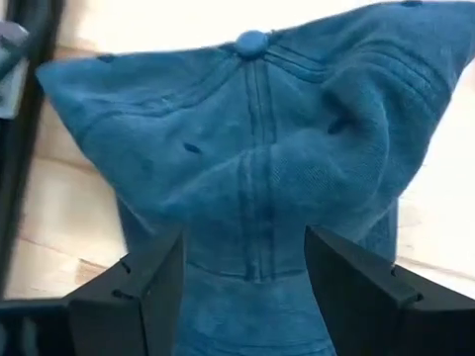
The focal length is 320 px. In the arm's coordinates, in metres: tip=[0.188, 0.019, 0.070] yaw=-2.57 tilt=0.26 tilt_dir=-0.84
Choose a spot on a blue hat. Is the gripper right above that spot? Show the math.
Blue hat: at (276, 169)
Going straight down, the gripper lands at: (246, 221)
Gap right in the image ≈ 0.012 m
Gap up in the image ≈ 0.022 m
Image right, in the arm's axes = (cos(yaw), sin(yaw)) = (cos(-2.57), sin(-2.57)) = (-0.841, -0.541)
Image up, in the arm's axes = (-sin(yaw), cos(yaw)) = (0.541, -0.841)
Move = gap right × image right + gap up × image up = 0.012 × (-0.841, -0.541) + 0.022 × (0.541, -0.841) = (0.002, -0.025) m
New position = tip + move = (0.188, 0.019) + (0.002, -0.025) = (0.190, -0.006) m
Distance to move = √(0.002² + (-0.025)²) = 0.025 m
Lined up (within 0.02 m)? 0.025 ≥ 0.02, so no
